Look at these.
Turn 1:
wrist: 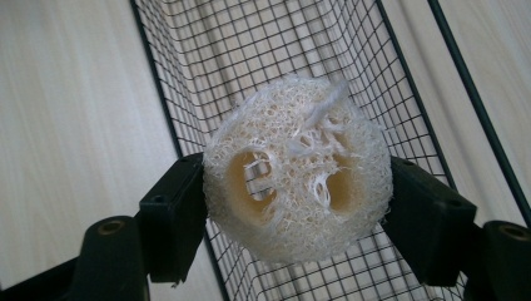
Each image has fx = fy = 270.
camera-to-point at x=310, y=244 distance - 7.6 centimeters
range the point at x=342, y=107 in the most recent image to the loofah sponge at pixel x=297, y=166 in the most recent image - 2.0 centimeters
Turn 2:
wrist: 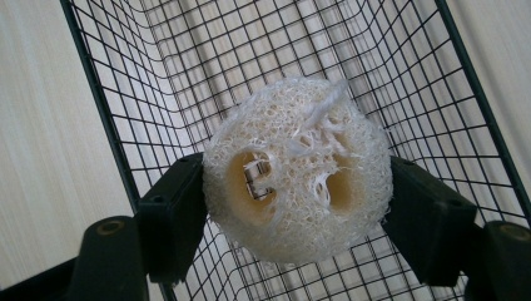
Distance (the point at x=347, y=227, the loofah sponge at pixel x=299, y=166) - 2.2 centimeters
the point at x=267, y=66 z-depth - 19.0 centimeters
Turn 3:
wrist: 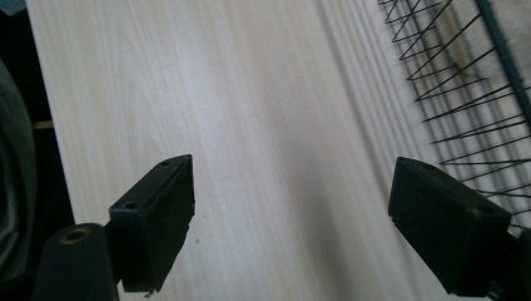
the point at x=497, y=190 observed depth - 15.6 centimeters
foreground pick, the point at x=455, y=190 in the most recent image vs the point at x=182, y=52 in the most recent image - the point at x=455, y=190 in the most recent image
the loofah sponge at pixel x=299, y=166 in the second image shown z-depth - 7.4 centimeters
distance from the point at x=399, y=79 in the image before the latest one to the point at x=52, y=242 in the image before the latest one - 27.6 centimeters
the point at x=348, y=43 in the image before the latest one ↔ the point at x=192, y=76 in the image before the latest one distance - 11.1 centimeters
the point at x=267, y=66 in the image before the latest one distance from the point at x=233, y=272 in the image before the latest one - 14.6 centimeters
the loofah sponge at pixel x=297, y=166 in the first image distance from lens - 7.4 centimeters
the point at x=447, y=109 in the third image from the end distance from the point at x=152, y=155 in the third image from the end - 26.3 centimeters
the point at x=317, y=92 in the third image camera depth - 17.5 centimeters
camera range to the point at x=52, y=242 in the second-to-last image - 20.5 centimeters
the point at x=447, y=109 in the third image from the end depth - 23.4 centimeters
